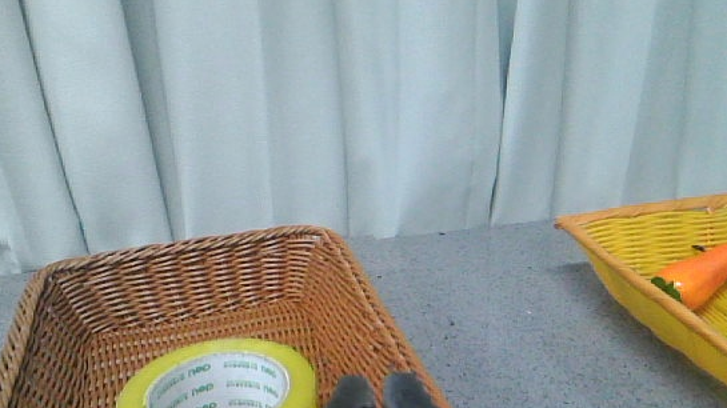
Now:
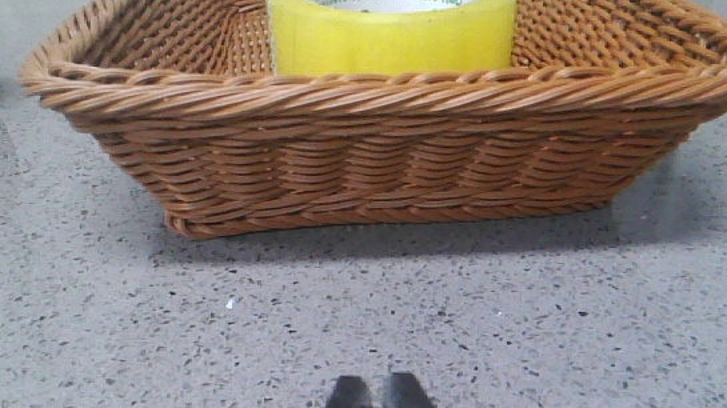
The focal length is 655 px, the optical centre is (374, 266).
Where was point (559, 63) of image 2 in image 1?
hidden
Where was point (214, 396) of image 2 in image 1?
out of view
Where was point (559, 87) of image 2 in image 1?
out of view
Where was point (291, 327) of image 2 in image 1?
out of view
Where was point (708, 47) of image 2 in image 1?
out of view
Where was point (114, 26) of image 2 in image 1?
out of view
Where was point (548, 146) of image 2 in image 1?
out of view
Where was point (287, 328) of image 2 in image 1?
out of view
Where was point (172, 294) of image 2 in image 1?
out of view
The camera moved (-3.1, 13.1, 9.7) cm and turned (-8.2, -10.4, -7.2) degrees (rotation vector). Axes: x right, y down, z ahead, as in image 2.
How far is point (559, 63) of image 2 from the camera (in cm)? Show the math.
Same point in image 1: hidden, so can't triangulate
Depth: about 33.7 cm
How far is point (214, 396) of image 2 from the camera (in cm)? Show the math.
Same point in image 1: out of view, so can't triangulate
Depth: about 18.1 cm
